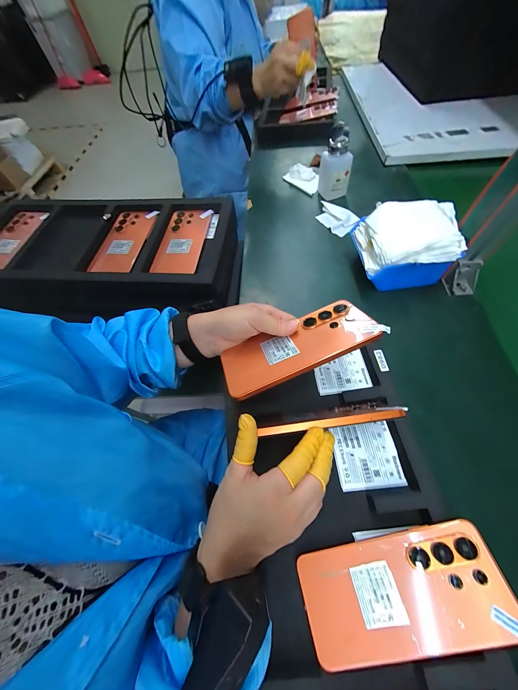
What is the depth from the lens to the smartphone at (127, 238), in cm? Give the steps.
Edge pixels: (87, 271), (159, 211)
Physical size parallel to the image plane ≈ 17.2 cm
Apparent size = √((159 - 87)² + (271 - 211)²) = 94 px
Focal length ≈ 230 px
Distance from the camera = focal length × physical size / apparent size = 230 × 17.2 / 94 = 42.1 cm
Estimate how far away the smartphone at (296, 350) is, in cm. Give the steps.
Edge pixels: (225, 378), (369, 316)
Physical size parallel to the image plane ≈ 17.5 cm
Apparent size = √((369 - 225)² + (378 - 316)²) = 157 px
Distance from the camera = focal length × physical size / apparent size = 230 × 17.5 / 157 = 25.6 cm
